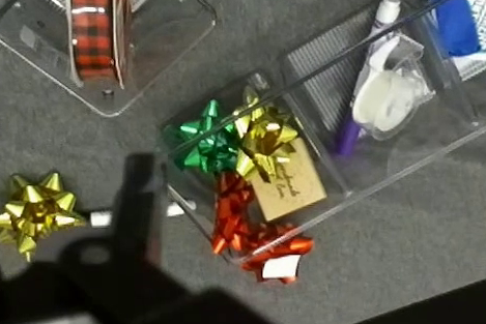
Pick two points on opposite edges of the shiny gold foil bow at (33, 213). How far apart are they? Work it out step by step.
Real span ~ 5.3 cm
Opposite edges: (10, 179), (47, 234)
Apparent span = sqrt((47 - 10)**2 + (234 - 179)**2) = 66 px
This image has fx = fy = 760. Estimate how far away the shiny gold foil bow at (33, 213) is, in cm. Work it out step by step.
Depth = focal length * real span / apparent span = 760 * 5.3 / 66 = 61.0 cm
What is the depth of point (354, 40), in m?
0.580
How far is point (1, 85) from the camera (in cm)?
55.0
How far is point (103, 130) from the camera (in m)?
0.589
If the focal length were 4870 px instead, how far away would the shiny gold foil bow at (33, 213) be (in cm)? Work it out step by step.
Depth = focal length * real span / apparent span = 4870 * 5.3 / 66 = 391.1 cm
